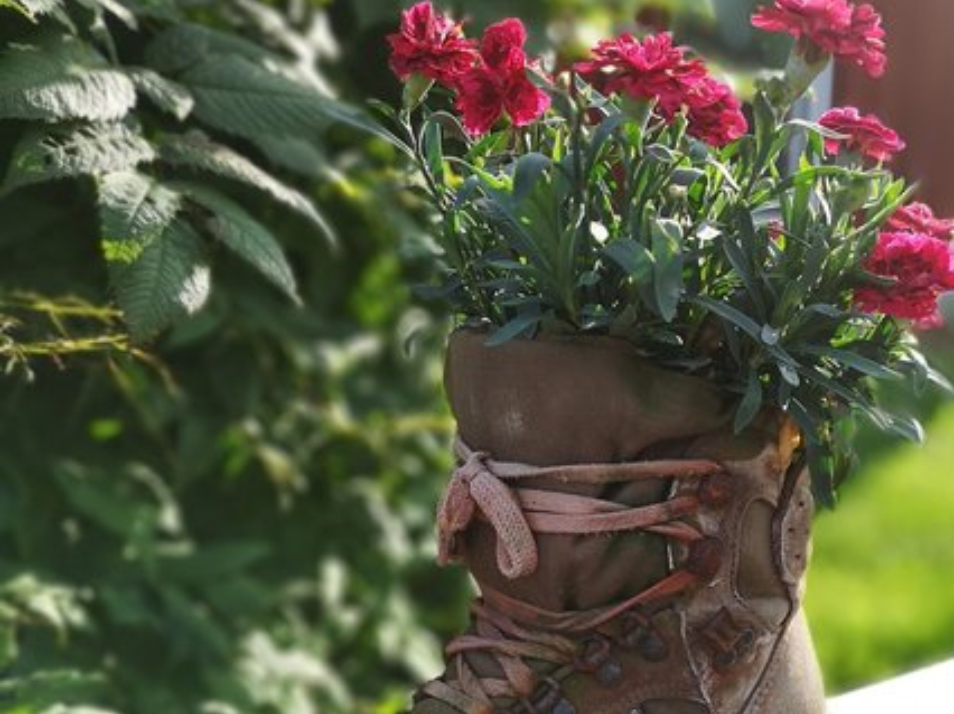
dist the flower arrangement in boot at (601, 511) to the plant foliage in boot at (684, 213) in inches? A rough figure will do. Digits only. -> 5
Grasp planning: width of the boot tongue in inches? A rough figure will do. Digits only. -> 4
